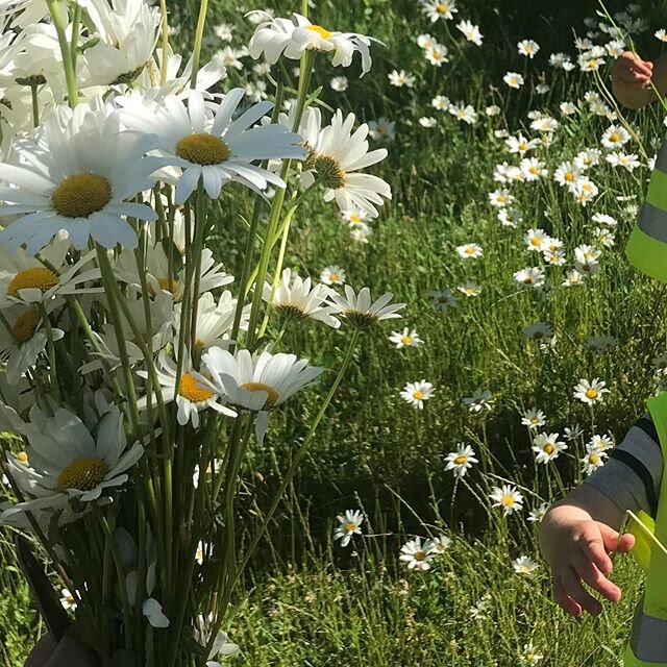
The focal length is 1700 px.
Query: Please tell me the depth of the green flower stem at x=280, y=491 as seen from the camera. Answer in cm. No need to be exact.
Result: Approximately 68 cm.
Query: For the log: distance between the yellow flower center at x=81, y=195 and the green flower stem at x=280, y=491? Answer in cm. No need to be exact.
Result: About 16 cm, straight-line.
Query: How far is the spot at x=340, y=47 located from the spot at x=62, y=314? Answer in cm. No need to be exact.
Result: Looks like 15 cm.
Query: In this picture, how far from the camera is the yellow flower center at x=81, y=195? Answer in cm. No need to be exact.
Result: Maybe 58 cm.
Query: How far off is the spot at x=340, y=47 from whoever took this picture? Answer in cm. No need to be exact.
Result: The spot at x=340, y=47 sits about 64 cm away.
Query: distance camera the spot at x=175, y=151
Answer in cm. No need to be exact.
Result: That's 58 cm.
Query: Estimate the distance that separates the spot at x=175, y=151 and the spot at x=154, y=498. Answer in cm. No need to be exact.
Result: ~14 cm
